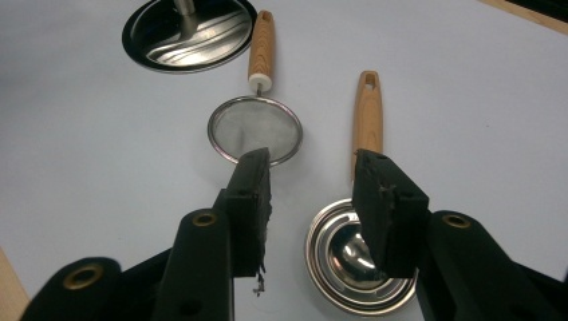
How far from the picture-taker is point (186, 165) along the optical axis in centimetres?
23.1

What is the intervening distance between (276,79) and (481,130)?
18.6 cm

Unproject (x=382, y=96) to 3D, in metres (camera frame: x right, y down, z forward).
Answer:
(0.091, -0.058, 0.267)

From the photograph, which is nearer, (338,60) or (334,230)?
(334,230)

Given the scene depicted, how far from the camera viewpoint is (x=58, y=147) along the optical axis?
0.792 feet

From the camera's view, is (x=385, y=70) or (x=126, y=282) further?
(x=385, y=70)

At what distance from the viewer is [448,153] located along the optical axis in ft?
0.772

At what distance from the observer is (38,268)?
0.632 feet

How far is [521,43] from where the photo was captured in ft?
0.989

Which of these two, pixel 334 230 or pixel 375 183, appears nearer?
pixel 375 183

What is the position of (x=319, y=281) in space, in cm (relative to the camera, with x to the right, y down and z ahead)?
(2.2, 7.4, 17.7)

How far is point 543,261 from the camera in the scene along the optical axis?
193 mm

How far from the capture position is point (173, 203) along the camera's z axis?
0.705 ft

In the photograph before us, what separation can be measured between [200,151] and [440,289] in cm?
20.6

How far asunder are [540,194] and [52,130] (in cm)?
39.7

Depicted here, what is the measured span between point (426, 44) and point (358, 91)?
0.110 metres

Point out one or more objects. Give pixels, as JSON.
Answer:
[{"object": "small mesh strainer", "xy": [256, 130]}, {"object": "steel ladle", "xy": [358, 232]}]

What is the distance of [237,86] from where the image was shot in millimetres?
275
